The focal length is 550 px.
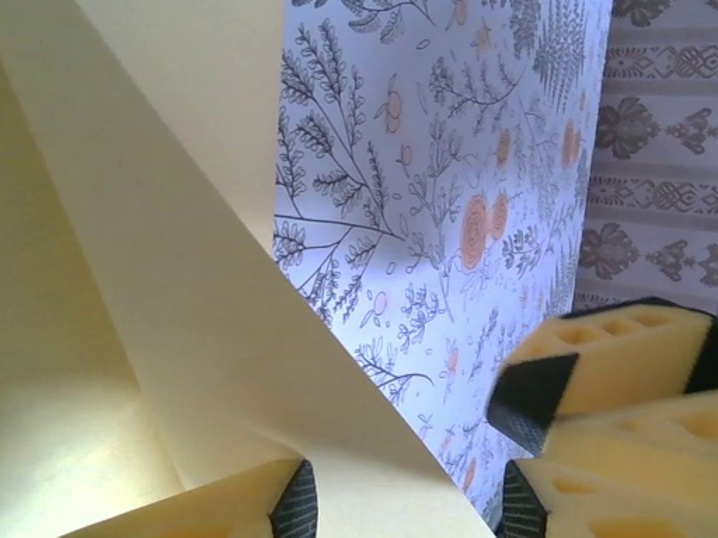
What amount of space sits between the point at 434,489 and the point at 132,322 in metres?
0.08

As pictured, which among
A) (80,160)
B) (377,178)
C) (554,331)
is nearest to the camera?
(80,160)

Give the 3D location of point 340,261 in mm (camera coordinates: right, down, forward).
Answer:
(-6, -2, 173)

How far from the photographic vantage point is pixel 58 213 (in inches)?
3.75

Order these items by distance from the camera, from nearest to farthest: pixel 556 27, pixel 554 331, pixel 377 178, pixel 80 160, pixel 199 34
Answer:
pixel 80 160 → pixel 199 34 → pixel 554 331 → pixel 377 178 → pixel 556 27

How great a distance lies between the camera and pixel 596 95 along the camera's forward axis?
52.4 centimetres

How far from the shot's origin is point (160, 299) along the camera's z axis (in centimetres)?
9.9

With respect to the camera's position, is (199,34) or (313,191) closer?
(199,34)

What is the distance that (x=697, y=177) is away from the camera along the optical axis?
1.798ft

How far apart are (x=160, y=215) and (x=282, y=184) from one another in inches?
2.01

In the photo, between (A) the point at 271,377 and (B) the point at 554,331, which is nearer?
(A) the point at 271,377

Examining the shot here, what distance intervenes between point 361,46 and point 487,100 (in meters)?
0.12

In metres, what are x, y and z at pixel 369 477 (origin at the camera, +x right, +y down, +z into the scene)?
(0.002, 0.045, 0.117)

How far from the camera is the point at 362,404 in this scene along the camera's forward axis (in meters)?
0.11

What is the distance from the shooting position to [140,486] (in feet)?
0.39

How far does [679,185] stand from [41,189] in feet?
2.02

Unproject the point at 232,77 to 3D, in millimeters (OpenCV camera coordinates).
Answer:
(-28, -42, 124)

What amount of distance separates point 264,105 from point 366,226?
0.06m

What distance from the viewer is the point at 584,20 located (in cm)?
42.6

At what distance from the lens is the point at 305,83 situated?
5.72 inches

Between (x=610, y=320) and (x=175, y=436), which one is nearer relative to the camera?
(x=175, y=436)

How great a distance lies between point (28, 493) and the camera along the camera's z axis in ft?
0.32

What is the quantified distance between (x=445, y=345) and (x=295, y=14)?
17.3cm
